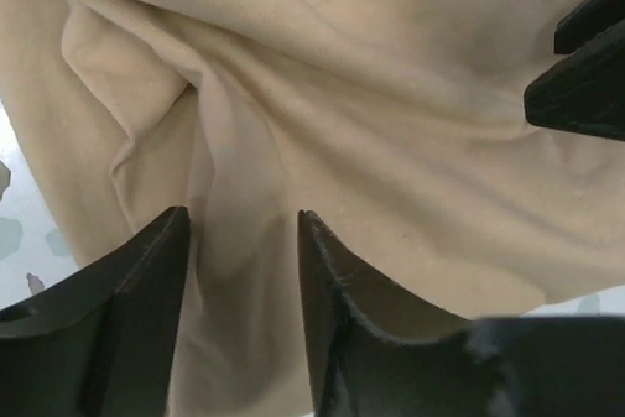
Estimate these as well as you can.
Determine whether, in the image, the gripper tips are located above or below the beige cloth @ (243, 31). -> below
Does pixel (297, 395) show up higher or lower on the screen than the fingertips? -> lower
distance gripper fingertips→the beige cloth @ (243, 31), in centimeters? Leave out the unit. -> 5.7
